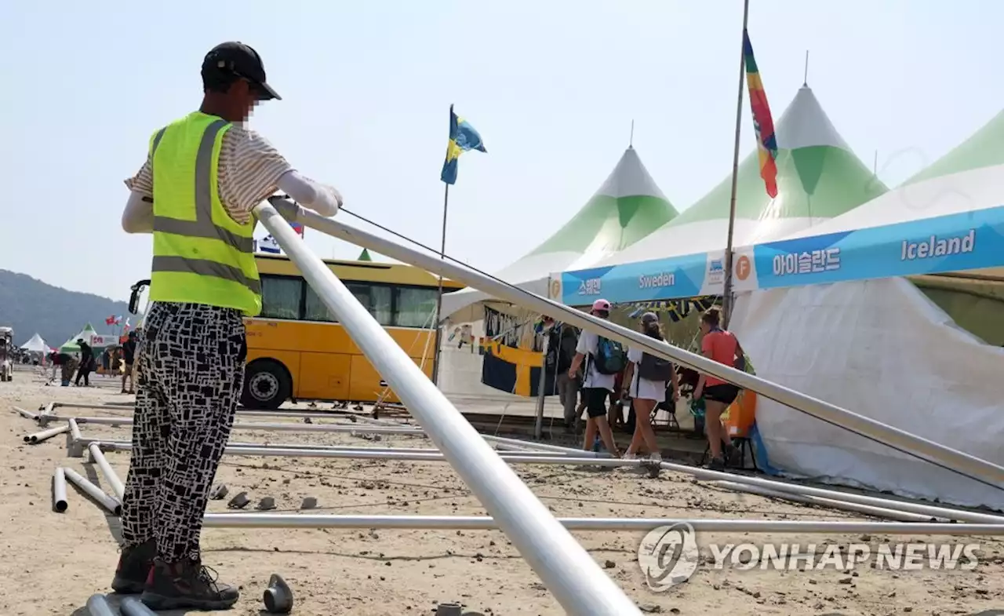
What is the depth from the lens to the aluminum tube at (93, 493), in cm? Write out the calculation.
Opposite edges: (64, 471), (120, 511)
Physical size across the line of sight ≈ 34.6 cm
Apparent size = √((120 - 64)² + (511 - 471)²) = 69 px
Focal length ≈ 990 px
Depth = focal length · physical size / apparent size = 990 · 34.6 / 69 = 496.4 cm
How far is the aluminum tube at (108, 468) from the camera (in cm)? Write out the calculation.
Opposite edges: (90, 443), (123, 495)
Physical size across the line of sight ≈ 30.9 cm
Apparent size = √((123 - 90)² + (495 - 443)²) = 62 px
Depth = focal length · physical size / apparent size = 990 · 30.9 / 62 = 493.4 cm
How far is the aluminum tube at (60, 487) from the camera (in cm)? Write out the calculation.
Opposite edges: (58, 467), (60, 513)
Physical size across the line of sight ≈ 22.8 cm
Apparent size = √((60 - 58)² + (513 - 467)²) = 46 px
Depth = focal length · physical size / apparent size = 990 · 22.8 / 46 = 490.7 cm
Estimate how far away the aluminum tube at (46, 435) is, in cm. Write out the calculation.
Opposite edges: (24, 441), (68, 428)
Physical size across the line of sight ≈ 40.2 cm
Apparent size = √((68 - 24)² + (441 - 428)²) = 46 px
Depth = focal length · physical size / apparent size = 990 · 40.2 / 46 = 865.2 cm
